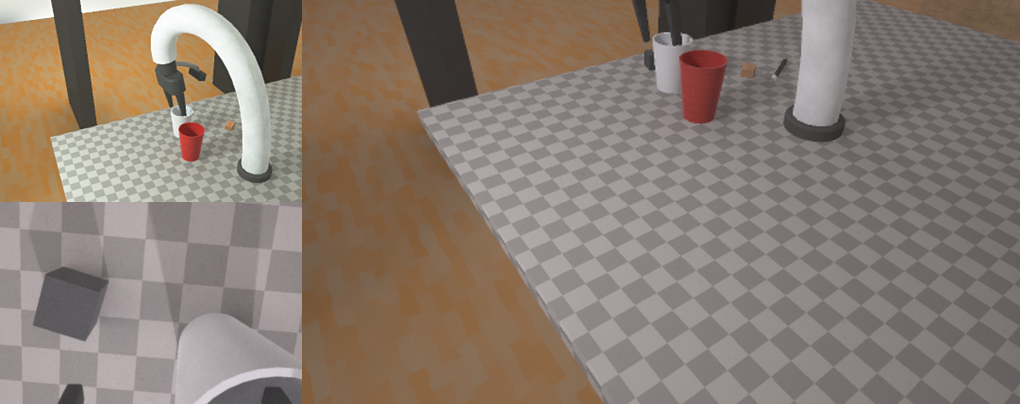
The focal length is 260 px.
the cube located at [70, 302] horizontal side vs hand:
left
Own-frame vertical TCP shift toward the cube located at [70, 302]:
up
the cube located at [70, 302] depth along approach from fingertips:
3.7 cm
